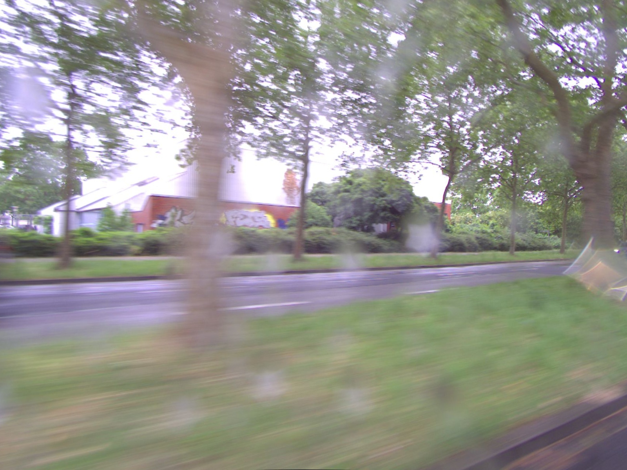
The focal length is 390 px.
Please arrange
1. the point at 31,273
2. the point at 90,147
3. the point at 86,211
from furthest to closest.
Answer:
the point at 86,211 > the point at 90,147 > the point at 31,273

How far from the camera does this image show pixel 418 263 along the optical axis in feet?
71.9

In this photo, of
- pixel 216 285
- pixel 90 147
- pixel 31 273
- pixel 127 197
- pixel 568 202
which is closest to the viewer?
pixel 216 285

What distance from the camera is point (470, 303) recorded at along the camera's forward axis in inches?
268

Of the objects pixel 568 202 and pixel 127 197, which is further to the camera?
pixel 568 202

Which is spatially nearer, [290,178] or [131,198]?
[131,198]

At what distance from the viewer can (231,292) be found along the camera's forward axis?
148 inches

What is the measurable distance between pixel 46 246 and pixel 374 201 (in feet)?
95.9

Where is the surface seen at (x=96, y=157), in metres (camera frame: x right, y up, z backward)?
(-10.84, 3.72, -19.15)

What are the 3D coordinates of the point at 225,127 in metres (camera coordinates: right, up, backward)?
(-0.87, 1.02, -3.82)

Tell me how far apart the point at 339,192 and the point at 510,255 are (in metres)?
14.6

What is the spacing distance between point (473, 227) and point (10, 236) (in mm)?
44103

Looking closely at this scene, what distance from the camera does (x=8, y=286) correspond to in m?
6.62

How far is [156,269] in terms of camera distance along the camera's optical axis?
1426 centimetres

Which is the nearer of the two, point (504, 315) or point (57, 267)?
point (504, 315)

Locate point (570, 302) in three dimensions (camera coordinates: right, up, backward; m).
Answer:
(4.76, -1.21, -7.21)

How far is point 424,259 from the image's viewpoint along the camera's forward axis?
23.2m

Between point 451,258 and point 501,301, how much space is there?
18.2 metres

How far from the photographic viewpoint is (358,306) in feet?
23.1

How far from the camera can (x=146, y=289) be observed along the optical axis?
1013 cm

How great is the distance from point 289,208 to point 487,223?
86.5ft

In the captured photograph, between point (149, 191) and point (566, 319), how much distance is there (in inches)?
1067

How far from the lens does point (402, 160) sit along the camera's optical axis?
3083cm
